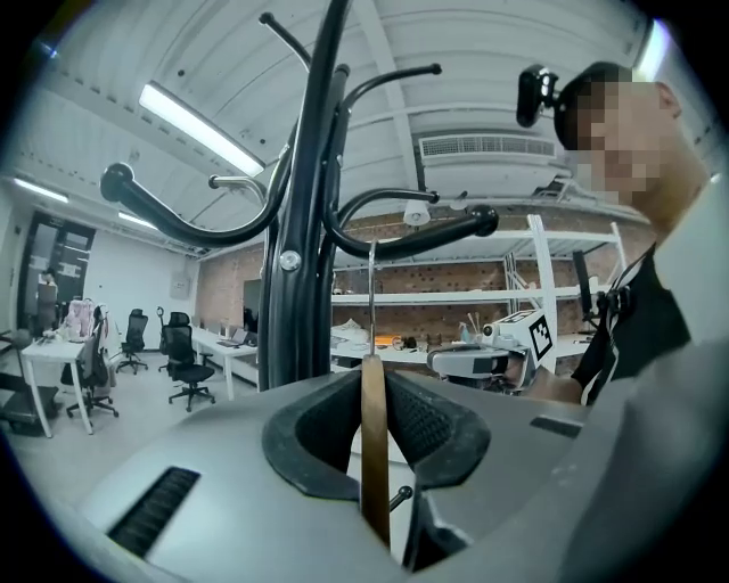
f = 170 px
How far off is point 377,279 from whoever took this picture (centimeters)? 196.0 centimeters
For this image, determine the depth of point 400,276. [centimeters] 188.6 centimeters
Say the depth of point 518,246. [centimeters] 118.3 centimeters
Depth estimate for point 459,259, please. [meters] 1.635 meters
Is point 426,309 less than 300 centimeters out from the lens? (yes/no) yes
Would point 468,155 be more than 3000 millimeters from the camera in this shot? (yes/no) no
